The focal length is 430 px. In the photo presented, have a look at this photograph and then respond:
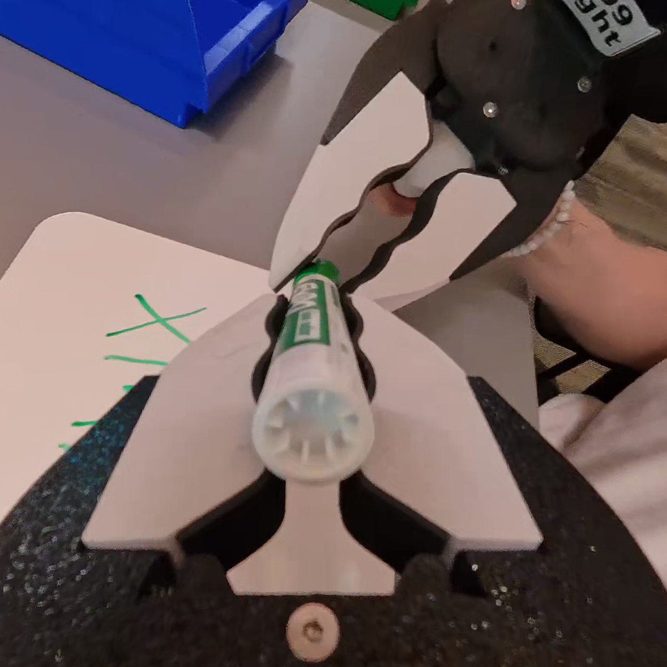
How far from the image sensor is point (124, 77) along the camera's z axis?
11.33 inches

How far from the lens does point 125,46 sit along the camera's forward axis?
0.265 m

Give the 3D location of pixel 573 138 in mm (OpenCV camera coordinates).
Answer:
(93, -76, 173)

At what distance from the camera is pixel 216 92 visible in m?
0.292

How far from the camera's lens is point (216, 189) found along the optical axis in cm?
29.4

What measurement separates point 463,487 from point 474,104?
14.8 cm

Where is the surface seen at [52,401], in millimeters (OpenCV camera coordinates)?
(-134, 33, 199)

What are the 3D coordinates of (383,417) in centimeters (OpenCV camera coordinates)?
(0.9, 1.6, 8.4)

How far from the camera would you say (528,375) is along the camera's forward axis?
0.310 metres

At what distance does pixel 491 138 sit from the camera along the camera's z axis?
0.171 meters

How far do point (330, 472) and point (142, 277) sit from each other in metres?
0.217

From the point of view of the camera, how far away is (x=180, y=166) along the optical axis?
0.294 m

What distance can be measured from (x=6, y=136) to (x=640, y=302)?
0.439m

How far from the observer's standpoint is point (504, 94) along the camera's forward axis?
0.167 meters

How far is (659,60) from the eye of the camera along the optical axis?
2.111ft
